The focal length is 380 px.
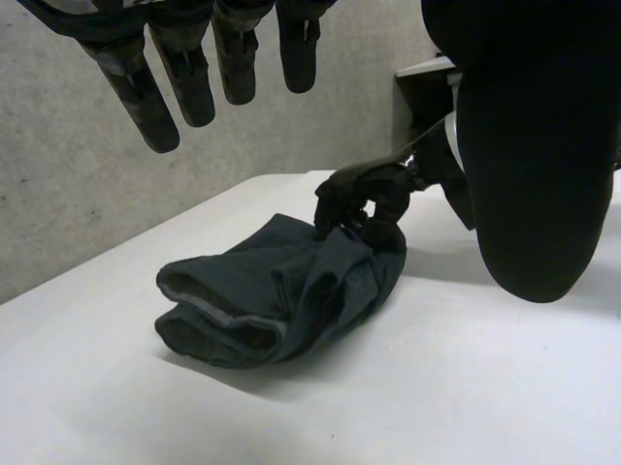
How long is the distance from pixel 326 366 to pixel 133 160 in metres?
0.631

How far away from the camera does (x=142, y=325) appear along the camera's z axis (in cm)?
44.6

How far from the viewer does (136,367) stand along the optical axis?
37.6 centimetres

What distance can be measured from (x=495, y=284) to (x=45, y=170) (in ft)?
2.305

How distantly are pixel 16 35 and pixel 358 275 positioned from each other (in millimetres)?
662

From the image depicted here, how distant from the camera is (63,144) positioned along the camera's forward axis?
656mm

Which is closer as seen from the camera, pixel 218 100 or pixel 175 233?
pixel 175 233

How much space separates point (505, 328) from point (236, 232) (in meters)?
0.458

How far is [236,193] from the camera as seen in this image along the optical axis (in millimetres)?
910

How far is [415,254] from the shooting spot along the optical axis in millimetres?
463

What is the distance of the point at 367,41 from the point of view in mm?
1485

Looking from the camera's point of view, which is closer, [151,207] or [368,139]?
[151,207]

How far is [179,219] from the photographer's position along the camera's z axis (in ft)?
2.681

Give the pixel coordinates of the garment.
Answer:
(281, 291)

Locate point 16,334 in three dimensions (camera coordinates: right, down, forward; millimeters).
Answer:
(-387, 130, 494)

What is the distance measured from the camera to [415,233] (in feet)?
1.677

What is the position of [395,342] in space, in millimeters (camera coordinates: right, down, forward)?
(74, 94, 334)

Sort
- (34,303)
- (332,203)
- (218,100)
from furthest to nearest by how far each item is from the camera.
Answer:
(218,100) > (34,303) > (332,203)
